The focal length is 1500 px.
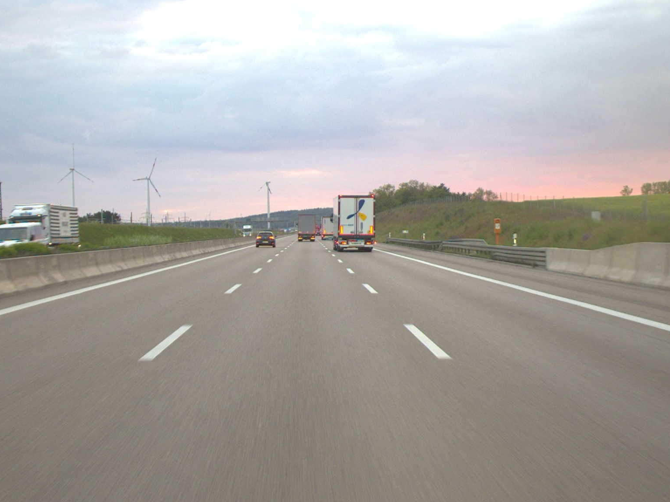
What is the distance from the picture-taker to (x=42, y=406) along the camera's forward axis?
484 inches

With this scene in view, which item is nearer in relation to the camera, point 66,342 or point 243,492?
point 243,492

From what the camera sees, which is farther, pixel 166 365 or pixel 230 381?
pixel 166 365

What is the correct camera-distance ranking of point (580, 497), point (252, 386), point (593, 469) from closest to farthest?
1. point (580, 497)
2. point (593, 469)
3. point (252, 386)

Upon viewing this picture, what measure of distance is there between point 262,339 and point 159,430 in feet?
29.5

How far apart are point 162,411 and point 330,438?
6.50ft

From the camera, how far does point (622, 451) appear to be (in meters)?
10.1

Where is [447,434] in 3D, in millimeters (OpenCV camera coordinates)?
(806, 1310, 10771)

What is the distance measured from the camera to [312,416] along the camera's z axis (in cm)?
1179

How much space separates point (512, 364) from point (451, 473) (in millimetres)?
7375

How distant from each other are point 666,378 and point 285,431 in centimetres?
554

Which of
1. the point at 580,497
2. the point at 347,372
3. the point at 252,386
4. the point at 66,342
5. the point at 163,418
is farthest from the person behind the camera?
the point at 66,342

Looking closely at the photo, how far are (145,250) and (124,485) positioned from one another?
164ft

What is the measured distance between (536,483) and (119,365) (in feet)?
26.4

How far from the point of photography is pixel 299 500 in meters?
8.19

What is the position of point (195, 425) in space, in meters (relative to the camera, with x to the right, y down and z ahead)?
(-1.06, 1.31, 11.29)

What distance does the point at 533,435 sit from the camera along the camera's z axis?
1079cm

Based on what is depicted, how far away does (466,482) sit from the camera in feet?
28.9

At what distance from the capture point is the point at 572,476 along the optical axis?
29.6 feet

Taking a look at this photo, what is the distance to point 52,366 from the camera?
624 inches

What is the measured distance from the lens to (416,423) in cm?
1146

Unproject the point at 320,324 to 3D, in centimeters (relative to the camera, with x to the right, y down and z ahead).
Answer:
(-22, 113, 2313)
